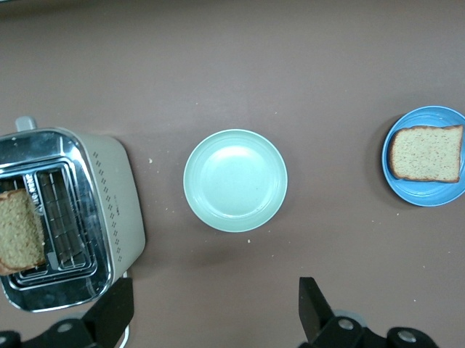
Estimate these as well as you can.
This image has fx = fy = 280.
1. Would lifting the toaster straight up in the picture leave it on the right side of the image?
no
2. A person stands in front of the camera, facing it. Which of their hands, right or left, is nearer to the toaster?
right
